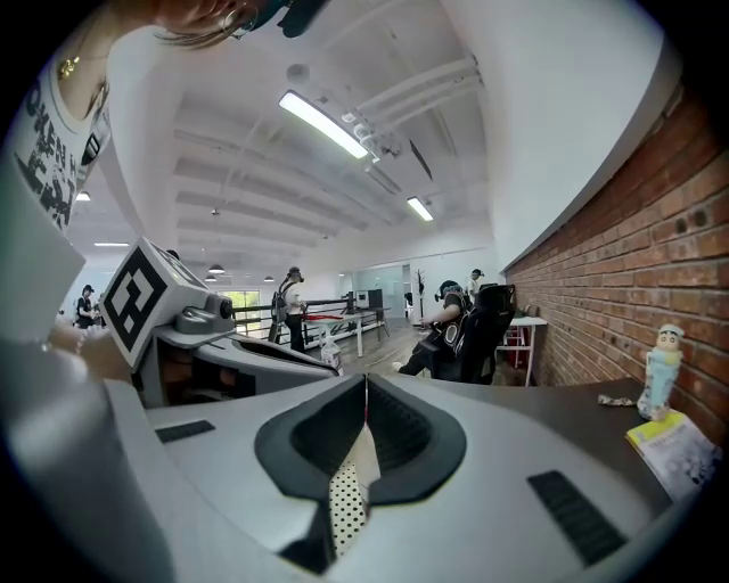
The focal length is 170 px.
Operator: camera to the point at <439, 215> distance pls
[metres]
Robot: 4.49 m
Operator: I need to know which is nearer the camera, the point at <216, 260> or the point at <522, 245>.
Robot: the point at <522, 245>
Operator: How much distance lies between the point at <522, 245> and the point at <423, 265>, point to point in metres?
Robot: 3.52 m
